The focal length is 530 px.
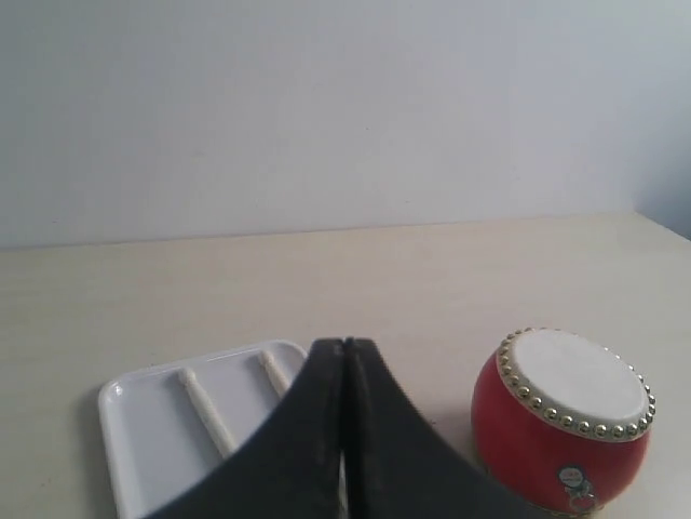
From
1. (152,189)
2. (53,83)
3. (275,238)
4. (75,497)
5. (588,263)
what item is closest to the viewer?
(75,497)

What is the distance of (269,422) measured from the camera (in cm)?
8.1

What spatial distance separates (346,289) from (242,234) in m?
0.179

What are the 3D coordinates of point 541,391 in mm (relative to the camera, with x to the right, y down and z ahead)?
(149, 118, 403)

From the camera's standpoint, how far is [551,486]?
40.1 cm

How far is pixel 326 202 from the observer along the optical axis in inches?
30.55

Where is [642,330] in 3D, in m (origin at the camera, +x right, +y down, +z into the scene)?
(0.388, 0.122, 0.695)

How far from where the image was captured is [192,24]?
22.93 inches

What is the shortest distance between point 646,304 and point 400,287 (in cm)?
35.7

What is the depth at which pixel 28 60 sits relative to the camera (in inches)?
21.44

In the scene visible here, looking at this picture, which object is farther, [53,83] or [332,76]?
[332,76]

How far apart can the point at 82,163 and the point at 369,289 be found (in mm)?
375

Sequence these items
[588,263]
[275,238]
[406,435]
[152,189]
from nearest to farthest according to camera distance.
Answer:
[406,435]
[152,189]
[275,238]
[588,263]

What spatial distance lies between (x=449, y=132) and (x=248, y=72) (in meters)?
0.314

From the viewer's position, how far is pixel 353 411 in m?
0.090

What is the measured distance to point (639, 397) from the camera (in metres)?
0.414

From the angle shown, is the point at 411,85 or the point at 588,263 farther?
the point at 588,263

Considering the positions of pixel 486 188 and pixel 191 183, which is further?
pixel 486 188

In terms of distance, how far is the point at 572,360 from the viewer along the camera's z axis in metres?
0.442

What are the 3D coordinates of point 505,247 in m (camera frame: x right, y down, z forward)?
(0.260, 0.018, 0.853)

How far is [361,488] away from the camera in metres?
0.071

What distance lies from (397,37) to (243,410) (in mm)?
480

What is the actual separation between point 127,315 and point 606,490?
1.545 ft
